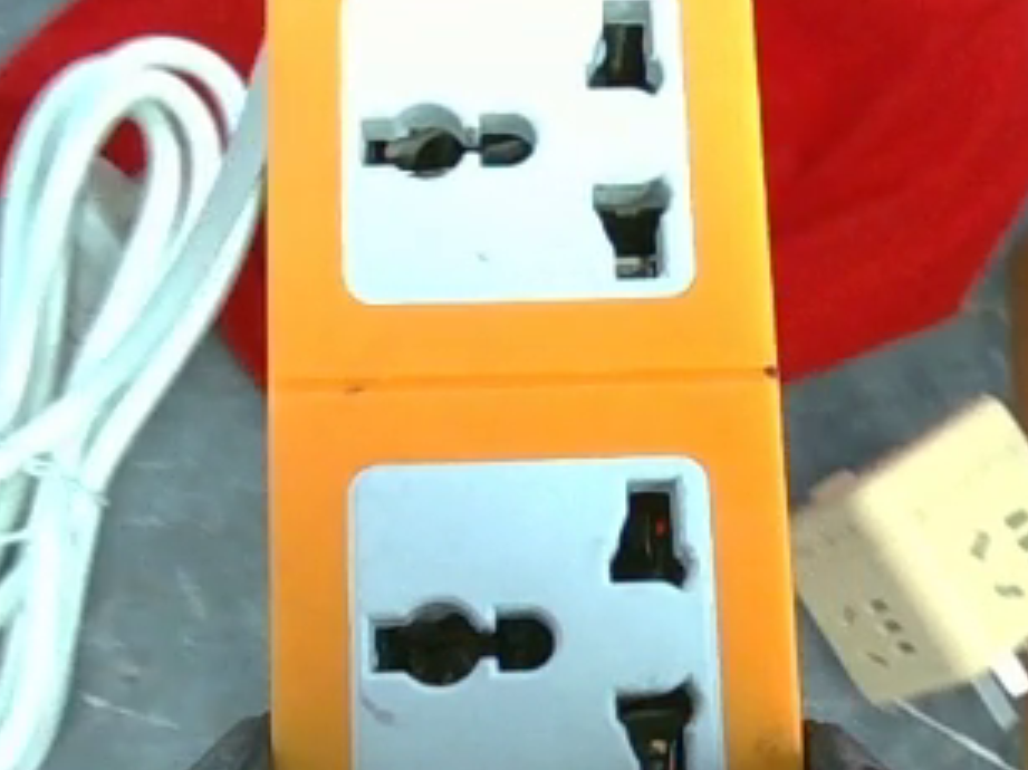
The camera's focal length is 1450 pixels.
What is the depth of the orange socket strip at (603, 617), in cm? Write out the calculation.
Actual size ~ 4.7 cm
Edges: (274, 623), (793, 614)
Apparent size = sqrt((793 - 274)**2 + (623 - 614)**2) = 519 px
Distance = focal length * actual size / apparent size = 1450 * 4.7 / 519 = 13.1 cm
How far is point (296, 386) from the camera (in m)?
0.133
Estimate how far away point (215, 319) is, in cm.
35.9
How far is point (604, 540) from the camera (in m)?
0.133
